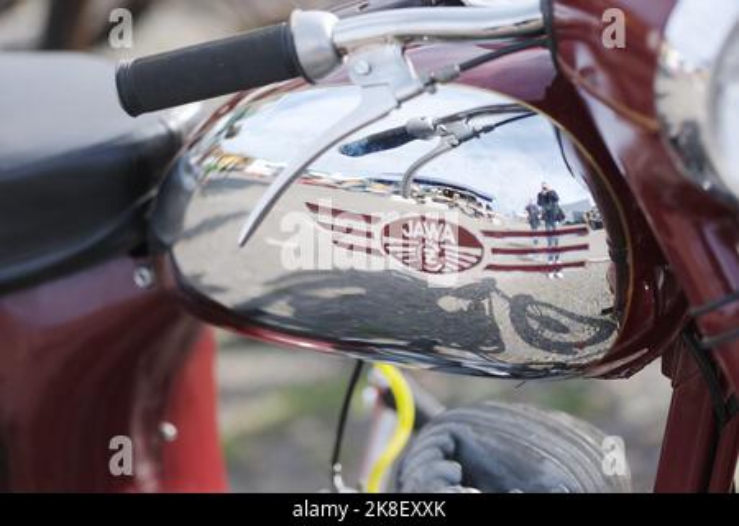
* **the black handlebar grip - width:** 0.04 metres.
* **range to the brake lever at [371, 107]:** 1.46 metres.
